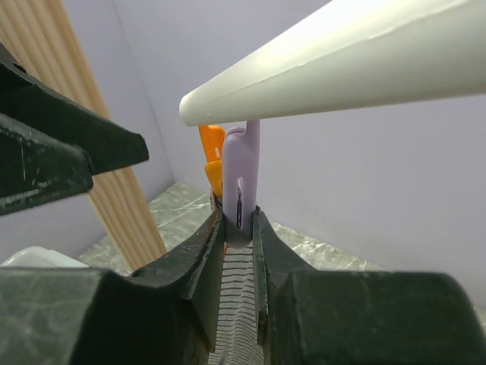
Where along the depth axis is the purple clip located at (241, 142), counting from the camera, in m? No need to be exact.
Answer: 0.12
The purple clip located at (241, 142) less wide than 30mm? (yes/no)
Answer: Yes.
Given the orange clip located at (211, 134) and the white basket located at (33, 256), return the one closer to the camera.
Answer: orange clip
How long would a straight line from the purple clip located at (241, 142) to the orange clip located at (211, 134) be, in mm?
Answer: 53
